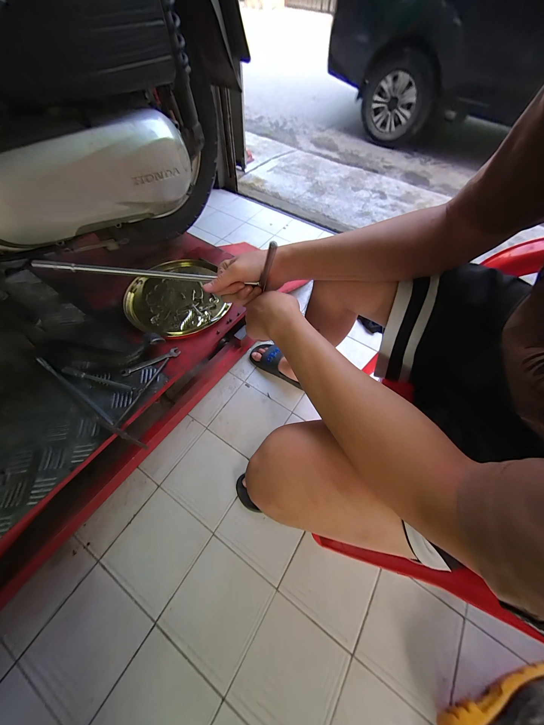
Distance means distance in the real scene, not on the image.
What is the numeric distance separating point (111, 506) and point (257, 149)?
99.66 inches

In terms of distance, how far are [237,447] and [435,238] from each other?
0.682 m

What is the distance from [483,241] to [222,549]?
0.807 metres

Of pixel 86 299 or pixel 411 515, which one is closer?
pixel 411 515

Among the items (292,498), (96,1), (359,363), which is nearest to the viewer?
(292,498)

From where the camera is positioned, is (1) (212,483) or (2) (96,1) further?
(1) (212,483)

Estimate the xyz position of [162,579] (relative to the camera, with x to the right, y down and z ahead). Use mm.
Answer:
(-266, 529, 592)

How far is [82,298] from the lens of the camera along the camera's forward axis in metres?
0.623

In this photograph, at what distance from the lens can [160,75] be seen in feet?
1.169

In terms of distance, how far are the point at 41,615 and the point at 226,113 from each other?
1960mm

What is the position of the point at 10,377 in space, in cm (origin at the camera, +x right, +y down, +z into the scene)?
(-54.0, 3.1, 50.2)

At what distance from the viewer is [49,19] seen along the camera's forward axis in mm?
238

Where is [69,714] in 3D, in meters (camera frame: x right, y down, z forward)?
(-0.408, 0.710, 0.491)

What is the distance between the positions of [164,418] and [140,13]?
2.470 ft

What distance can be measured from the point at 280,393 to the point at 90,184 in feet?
2.229

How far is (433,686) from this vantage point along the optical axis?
1.724 ft

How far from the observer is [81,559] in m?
0.607

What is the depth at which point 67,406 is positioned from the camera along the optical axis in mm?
459

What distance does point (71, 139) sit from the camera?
1.034 ft

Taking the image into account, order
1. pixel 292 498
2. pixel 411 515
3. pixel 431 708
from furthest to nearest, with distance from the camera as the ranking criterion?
pixel 431 708, pixel 292 498, pixel 411 515

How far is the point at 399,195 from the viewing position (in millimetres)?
1696

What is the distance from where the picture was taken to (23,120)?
0.979 feet

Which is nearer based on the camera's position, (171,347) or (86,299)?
(171,347)
